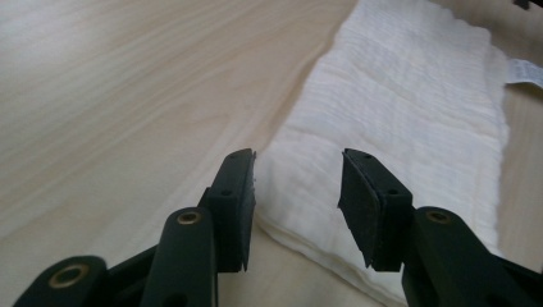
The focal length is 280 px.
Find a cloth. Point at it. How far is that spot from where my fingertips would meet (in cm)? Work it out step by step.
Where the fingertips would meet: at (295, 172), depth ≈ 11.4 cm
Cloth: at (398, 101), depth ≈ 20.7 cm
Forward = object depth - fingertip depth = 20.7 - 11.4 = 9.3 cm
Right of the fingertips ≈ 8.6 cm
Down from the fingertips ≈ -4.6 cm
Distance = √(forward² + right² + down²) = √(9.3² + 8.6² + (-4.6)²) = 13.5 cm
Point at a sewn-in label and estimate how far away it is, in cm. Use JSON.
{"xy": [525, 72], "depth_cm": 27.1}
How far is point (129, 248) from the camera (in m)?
0.119
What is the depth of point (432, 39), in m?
0.265
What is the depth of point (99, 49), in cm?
16.7
